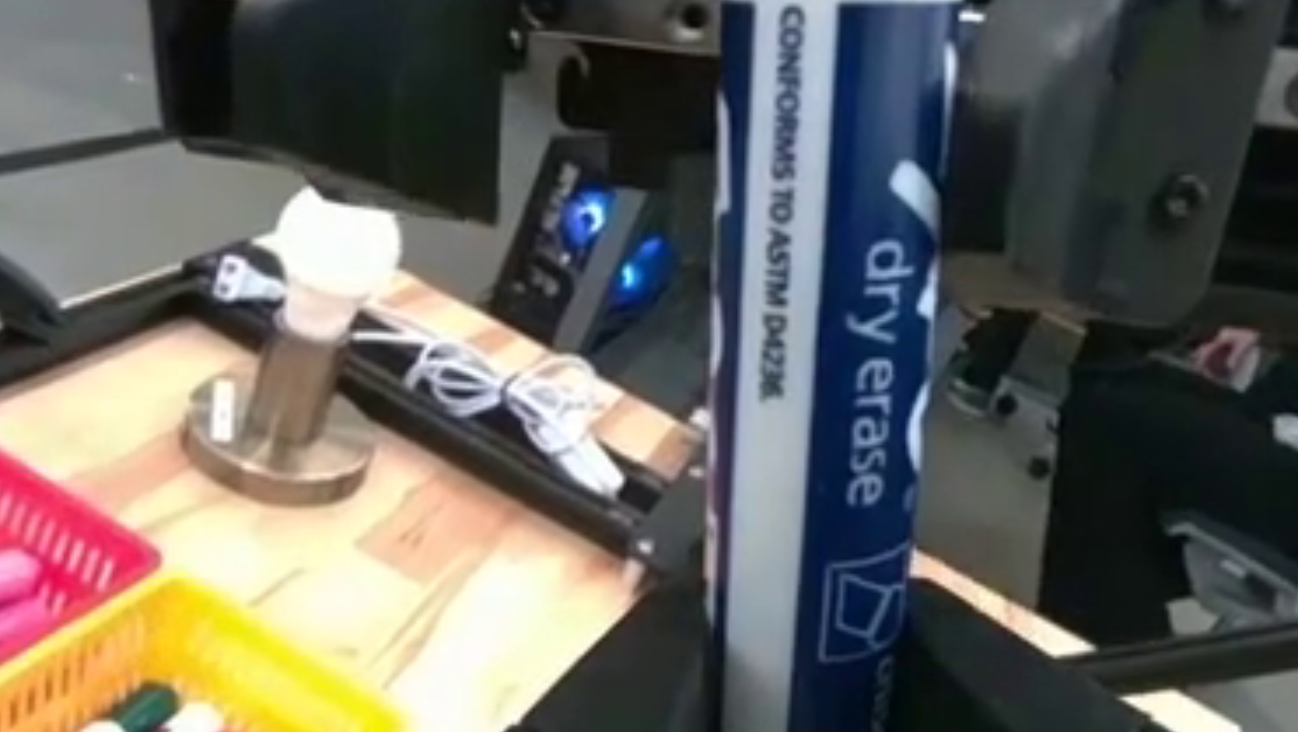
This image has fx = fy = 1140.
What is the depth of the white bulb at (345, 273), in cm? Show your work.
Actual span ≈ 5.2 cm
Edge pixels: (278, 254), (385, 284)
Apparent span = √((385 − 278)² + (284 − 254)²) = 111 px
Depth = focal length × actual span ÷ apparent span = 1140 × 5.2 ÷ 111 = 53.4 cm
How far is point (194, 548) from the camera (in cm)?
52.1
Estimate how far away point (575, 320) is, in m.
2.23
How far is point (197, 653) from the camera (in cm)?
42.5
